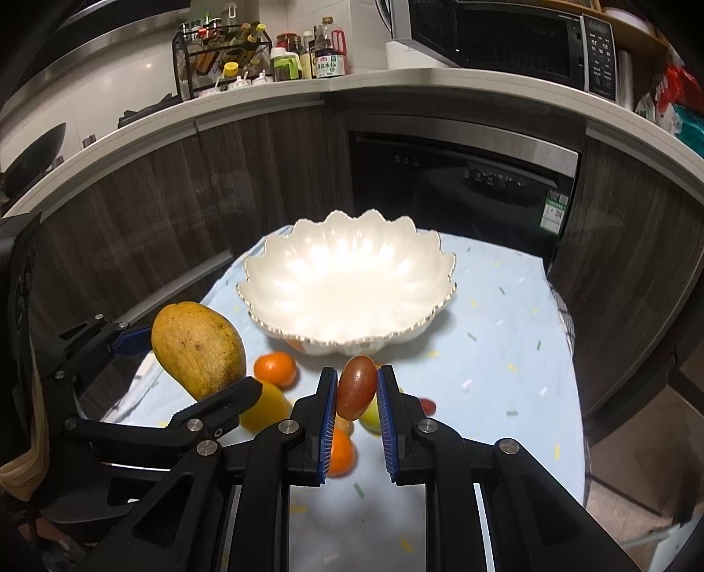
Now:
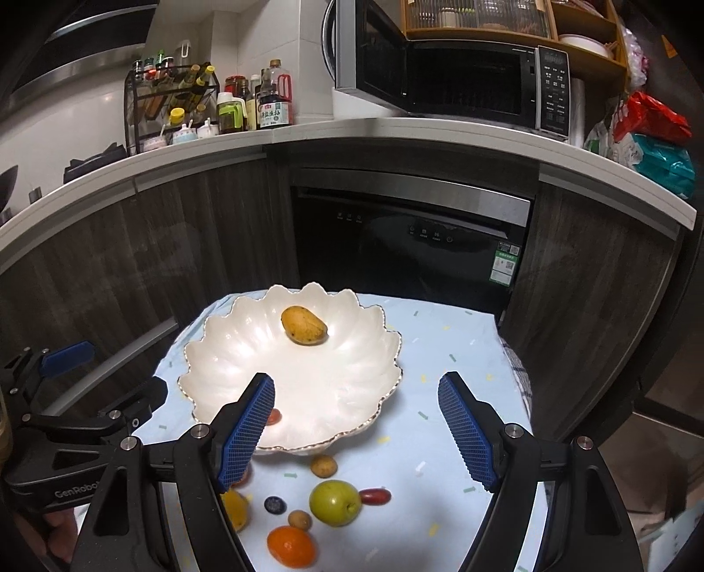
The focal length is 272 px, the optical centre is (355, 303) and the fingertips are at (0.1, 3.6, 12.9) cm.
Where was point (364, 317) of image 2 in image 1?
[420, 241]
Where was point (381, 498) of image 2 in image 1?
[426, 407]
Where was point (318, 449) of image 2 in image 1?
[372, 346]
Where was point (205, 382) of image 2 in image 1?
[263, 292]
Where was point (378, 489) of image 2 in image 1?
[424, 399]
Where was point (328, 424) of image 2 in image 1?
[382, 330]
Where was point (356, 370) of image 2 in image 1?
[409, 288]
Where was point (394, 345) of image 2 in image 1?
[448, 265]
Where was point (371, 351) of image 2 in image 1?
[425, 272]
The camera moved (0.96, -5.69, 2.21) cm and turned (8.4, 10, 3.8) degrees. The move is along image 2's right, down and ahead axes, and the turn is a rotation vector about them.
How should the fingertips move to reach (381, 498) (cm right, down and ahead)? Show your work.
Match in image 1: (426, 407)
Lens distortion: too large to triangulate
Depth ≈ 21.3 cm
Right of the camera ≈ 2.4 cm
Down from the camera ≈ 18.8 cm
Offset = (right, down, depth) - fingertips = (2.4, 18.8, 21.3) - (0.1, 3.6, 12.9) = (2.3, 15.2, 8.4) cm
Between the fingers? no
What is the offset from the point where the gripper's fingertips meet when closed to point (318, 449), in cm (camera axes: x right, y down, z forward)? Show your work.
Match in image 1: (372, 346)
Lens distortion: too large to triangulate
Depth ≈ 22.3 cm
Right of the camera ≈ -3.4 cm
Down from the camera ≈ 13.5 cm
Offset = (right, down, depth) - fingertips = (-3.4, 13.5, 22.3) - (0.1, 3.6, 12.9) = (-3.5, 9.9, 9.4) cm
Between the fingers? no
